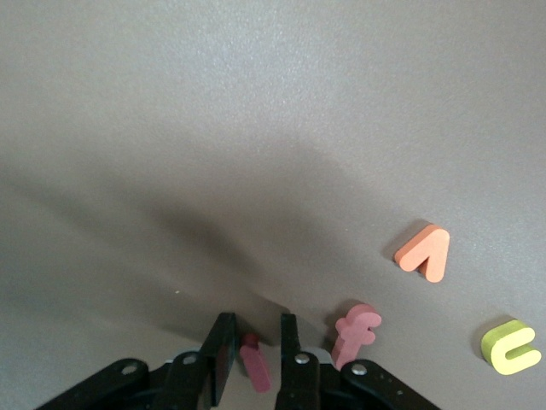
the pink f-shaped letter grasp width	16mm
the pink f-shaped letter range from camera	152mm
